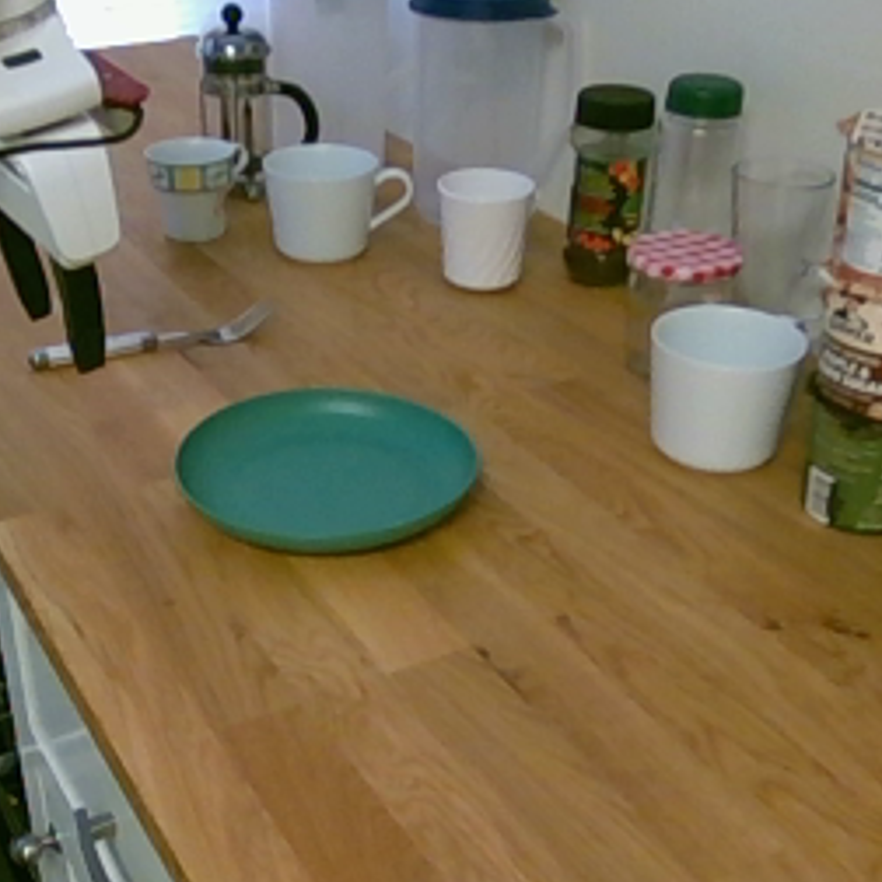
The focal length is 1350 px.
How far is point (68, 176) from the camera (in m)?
0.734
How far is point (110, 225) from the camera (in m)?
0.758
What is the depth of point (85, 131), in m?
0.736
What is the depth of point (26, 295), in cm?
90.7
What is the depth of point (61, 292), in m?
0.816
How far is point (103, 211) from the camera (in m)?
0.752
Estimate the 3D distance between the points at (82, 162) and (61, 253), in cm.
5.1
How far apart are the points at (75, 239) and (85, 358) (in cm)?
11.6
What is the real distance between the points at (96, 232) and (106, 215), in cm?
1.1
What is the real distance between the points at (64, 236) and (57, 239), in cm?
0.4
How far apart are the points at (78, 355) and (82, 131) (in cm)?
15.7
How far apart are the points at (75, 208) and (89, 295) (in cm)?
8.7
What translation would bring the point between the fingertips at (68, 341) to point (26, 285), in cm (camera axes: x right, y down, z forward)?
-3.0, -3.9, 0.7
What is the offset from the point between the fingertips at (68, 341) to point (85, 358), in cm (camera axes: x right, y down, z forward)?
2.0, 1.7, -4.3
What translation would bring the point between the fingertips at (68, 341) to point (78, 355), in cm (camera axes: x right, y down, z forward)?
1.7, 1.6, -4.8
